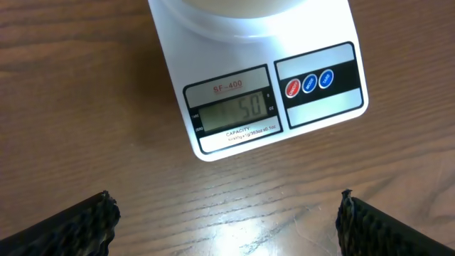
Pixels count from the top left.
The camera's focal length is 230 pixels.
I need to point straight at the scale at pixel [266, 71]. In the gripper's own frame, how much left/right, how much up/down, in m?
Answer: You'd move 0.029 metres to the right and 0.034 metres up.
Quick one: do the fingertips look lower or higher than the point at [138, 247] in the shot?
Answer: In the shot, the fingertips appear higher than the point at [138, 247].
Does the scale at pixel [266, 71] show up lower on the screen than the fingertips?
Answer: No.
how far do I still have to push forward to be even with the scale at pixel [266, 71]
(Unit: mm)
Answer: I'd say 108 millimetres.
